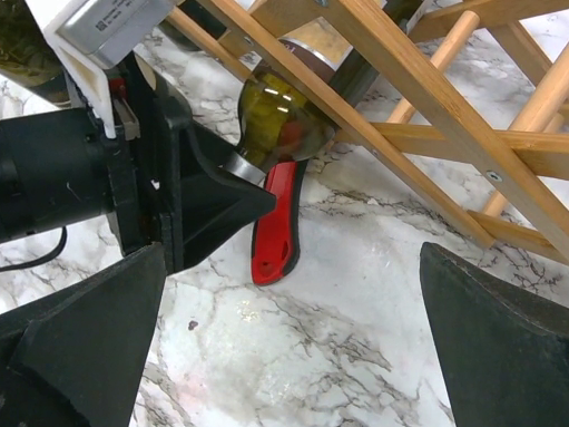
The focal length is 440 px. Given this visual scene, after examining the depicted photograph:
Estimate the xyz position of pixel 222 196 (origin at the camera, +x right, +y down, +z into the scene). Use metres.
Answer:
(-0.036, -0.010, 0.257)

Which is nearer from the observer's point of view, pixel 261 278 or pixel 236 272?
pixel 261 278

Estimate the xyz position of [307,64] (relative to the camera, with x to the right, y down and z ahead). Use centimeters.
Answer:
(1.5, -9.6, 27.7)

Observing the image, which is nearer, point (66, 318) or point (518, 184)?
point (66, 318)

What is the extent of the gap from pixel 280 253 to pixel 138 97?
180 mm

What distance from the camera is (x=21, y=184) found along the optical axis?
194mm

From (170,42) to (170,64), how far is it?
0.027 m

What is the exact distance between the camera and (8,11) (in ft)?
0.883

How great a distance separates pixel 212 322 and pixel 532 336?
1.096 ft

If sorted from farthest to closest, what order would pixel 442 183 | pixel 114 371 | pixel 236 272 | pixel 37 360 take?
pixel 236 272 > pixel 442 183 > pixel 114 371 > pixel 37 360

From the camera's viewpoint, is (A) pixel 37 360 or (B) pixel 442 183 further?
(B) pixel 442 183

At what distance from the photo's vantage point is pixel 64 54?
16.1 cm

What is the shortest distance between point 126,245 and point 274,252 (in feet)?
0.470

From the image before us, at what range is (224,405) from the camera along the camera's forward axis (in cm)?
36.0

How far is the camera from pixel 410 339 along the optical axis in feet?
1.065

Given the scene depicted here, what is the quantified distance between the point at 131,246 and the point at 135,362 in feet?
0.393

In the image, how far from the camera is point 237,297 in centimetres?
37.9

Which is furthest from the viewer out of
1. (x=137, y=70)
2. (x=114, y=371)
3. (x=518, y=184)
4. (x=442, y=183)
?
(x=442, y=183)

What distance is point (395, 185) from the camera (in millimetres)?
357

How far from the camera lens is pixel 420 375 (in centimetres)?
31.6

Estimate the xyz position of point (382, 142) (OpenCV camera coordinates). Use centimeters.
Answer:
(6.1, -4.4, 26.7)

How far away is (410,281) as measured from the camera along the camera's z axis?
33.4 centimetres

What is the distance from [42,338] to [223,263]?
30.8 cm
